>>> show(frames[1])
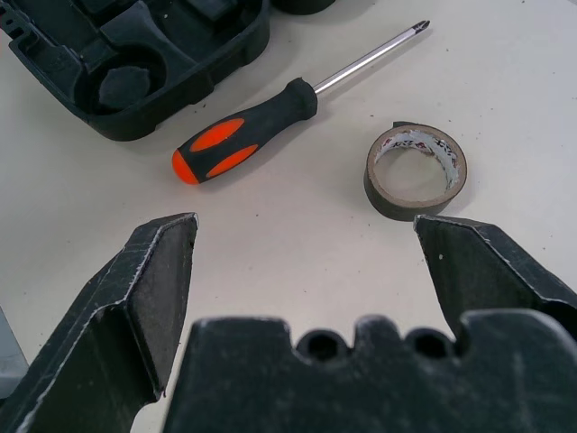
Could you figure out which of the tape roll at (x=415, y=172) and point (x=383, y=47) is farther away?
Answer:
point (x=383, y=47)
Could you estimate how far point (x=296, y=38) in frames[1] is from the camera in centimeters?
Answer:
about 24.9cm
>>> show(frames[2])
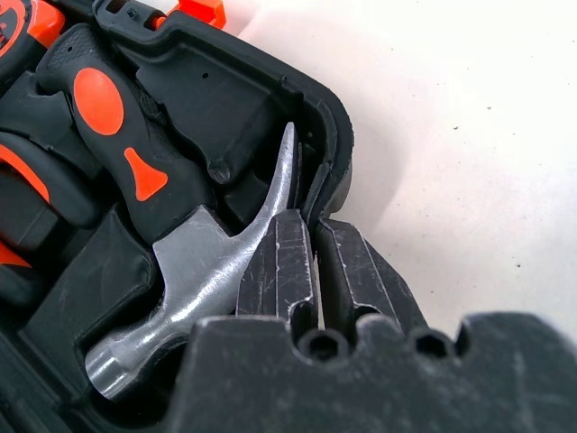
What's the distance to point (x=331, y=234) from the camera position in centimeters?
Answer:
about 8.7cm
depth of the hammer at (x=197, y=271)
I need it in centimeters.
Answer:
about 11.7cm
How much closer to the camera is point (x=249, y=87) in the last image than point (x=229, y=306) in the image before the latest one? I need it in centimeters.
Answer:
5.3cm
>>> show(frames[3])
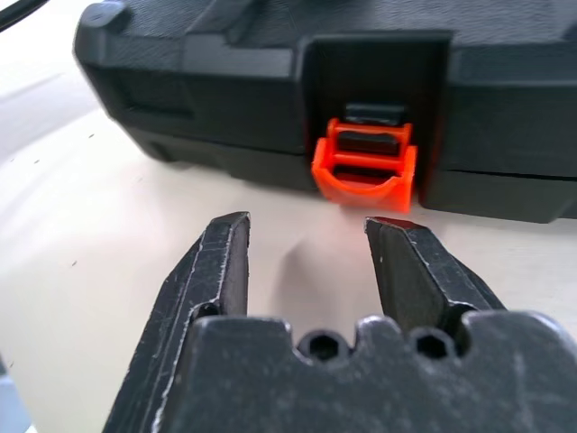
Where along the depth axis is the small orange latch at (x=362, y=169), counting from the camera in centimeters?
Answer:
about 11.0cm
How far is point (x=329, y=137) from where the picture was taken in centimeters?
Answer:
about 10.7cm
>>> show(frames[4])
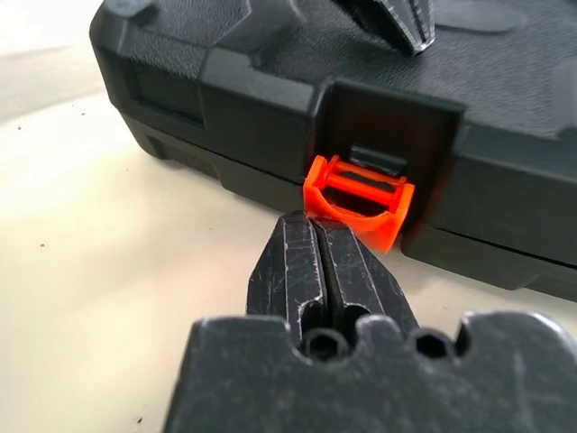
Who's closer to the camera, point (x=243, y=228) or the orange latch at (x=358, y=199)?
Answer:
the orange latch at (x=358, y=199)
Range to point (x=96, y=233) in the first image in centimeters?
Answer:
about 20.9cm
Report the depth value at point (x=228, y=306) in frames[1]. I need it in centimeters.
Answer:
about 18.8cm
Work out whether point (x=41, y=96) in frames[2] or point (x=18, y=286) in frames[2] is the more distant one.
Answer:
point (x=41, y=96) in frames[2]
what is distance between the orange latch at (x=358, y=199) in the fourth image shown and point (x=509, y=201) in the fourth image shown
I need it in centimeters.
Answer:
about 4.0cm
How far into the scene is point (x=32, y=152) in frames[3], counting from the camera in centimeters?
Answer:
about 20.2cm
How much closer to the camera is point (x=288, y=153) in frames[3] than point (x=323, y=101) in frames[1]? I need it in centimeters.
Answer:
11.1cm
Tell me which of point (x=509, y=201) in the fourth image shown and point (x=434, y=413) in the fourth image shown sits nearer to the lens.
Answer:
point (x=434, y=413) in the fourth image shown
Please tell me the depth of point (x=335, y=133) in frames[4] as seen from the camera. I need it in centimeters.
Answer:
about 11.2cm
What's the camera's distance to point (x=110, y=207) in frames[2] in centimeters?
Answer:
about 14.0cm
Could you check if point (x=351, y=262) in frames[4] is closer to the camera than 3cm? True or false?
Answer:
false
